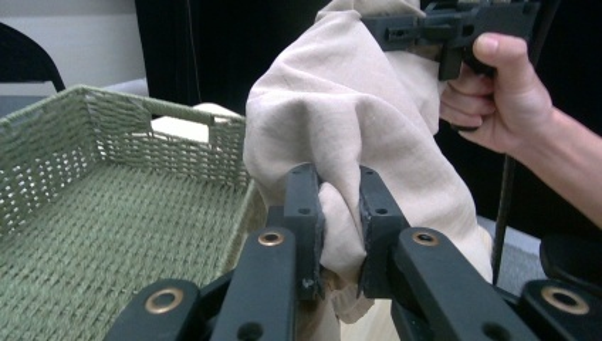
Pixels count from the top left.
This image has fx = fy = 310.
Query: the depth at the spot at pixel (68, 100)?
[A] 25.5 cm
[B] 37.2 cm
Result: B
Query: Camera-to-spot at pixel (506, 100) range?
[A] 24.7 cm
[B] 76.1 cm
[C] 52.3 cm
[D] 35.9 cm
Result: A
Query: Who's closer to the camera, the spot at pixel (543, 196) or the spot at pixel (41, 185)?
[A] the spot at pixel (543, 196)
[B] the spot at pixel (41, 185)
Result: B
